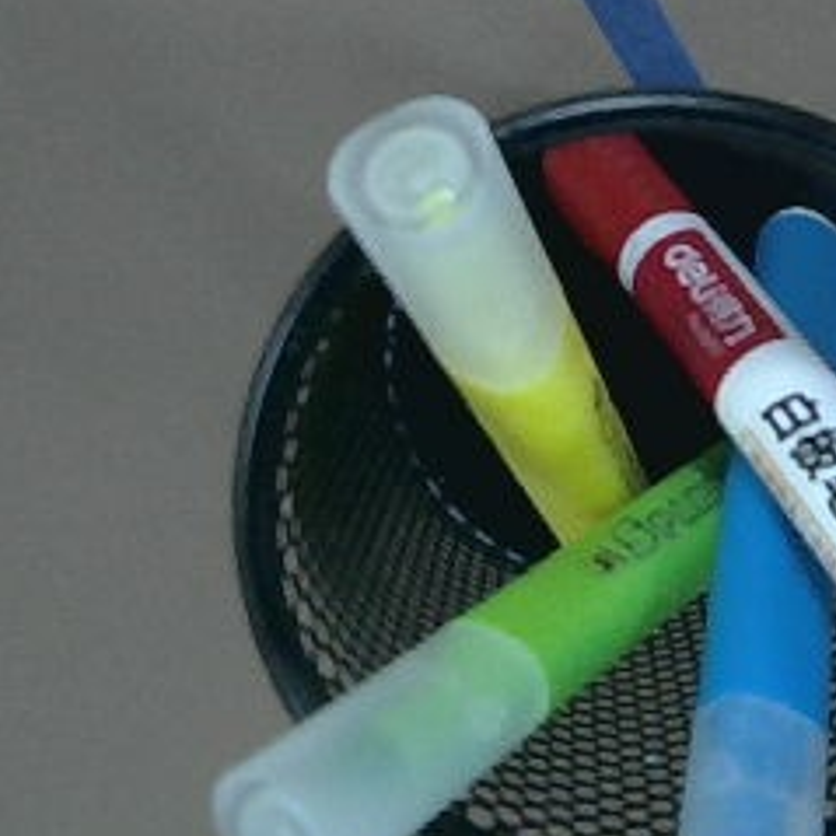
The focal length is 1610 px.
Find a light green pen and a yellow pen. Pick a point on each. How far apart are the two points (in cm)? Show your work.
Light green pen: pixel (316, 806), depth: about 14.8 cm
Yellow pen: pixel (424, 194), depth: about 14.7 cm
Offset across the image: about 5.7 cm
Depth offset = 14.8 - 14.7 = 0.1 cm
Straight-line distance = sqrt(offset across the image^2 + depth offset^2) = sqrt(5.7^2 + 0.1^2) = 5.7 cm
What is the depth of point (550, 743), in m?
0.202
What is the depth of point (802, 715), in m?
0.173
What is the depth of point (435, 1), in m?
0.256
